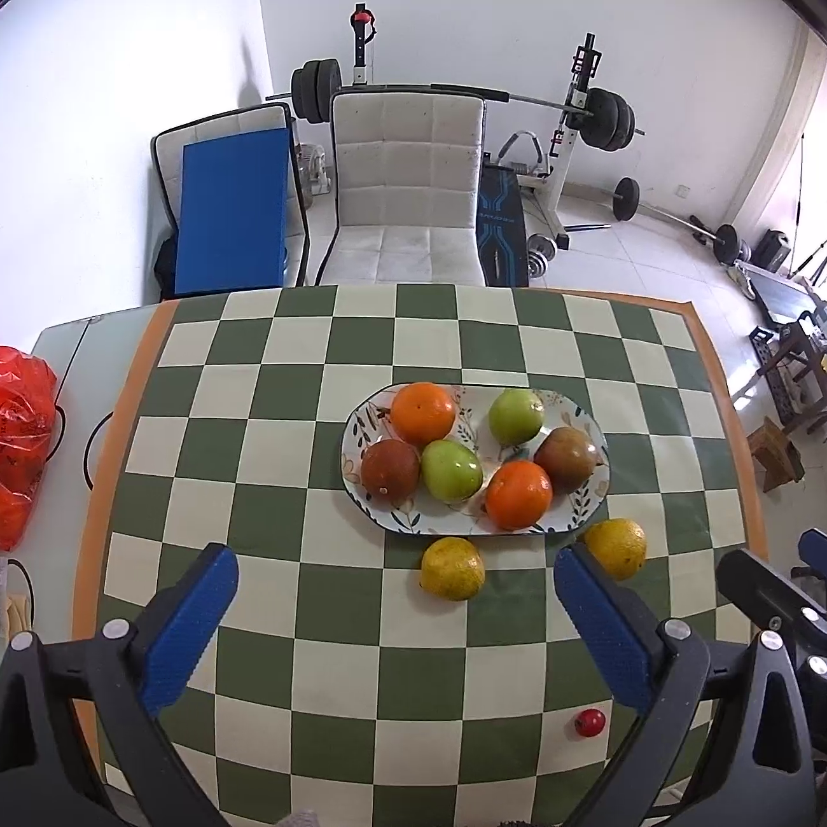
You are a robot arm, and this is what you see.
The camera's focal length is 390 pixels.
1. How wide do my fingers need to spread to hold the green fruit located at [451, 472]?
52 millimeters
